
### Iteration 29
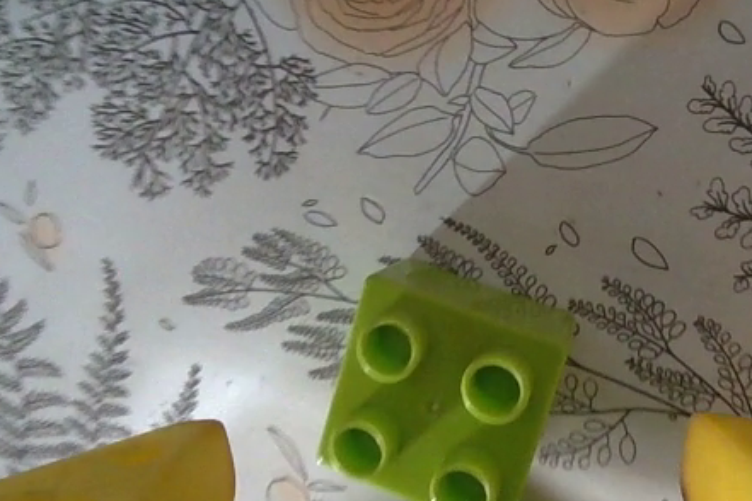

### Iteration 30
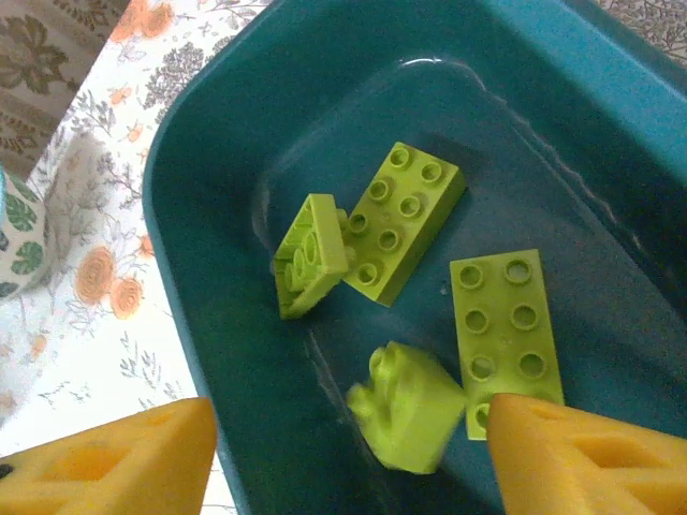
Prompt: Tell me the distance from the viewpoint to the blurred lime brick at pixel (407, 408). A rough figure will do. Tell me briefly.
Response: I'd say 0.14 m.

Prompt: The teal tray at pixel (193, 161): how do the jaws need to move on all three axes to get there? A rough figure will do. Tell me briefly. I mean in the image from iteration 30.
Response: 0.07 m to the left, 0.03 m up and 0.13 m forward, gripper frame.

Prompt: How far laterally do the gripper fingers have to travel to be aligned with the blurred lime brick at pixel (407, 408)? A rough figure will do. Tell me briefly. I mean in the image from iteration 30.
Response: Probably 0.02 m to the right.

